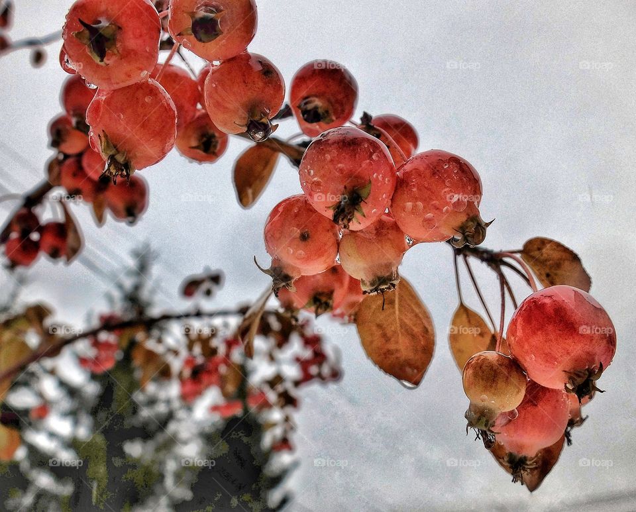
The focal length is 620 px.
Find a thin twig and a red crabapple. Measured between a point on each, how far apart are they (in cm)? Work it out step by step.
Thin twig: pixel (479, 291), depth: about 16.2 cm
Red crabapple: pixel (562, 339), depth: about 12.2 cm
Difference in the image plane: about 0.9 cm
Depth difference = 16.2 - 12.2 = 4.0 cm
Distance = sqrt(difference in the image plane^2 + depth difference^2) = sqrt(0.9^2 + 4.0^2) = 4.1 cm
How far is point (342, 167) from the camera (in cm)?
11.9
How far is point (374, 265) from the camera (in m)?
0.126
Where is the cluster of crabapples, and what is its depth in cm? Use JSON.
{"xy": [366, 214], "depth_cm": 11.8}
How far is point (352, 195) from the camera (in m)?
0.117
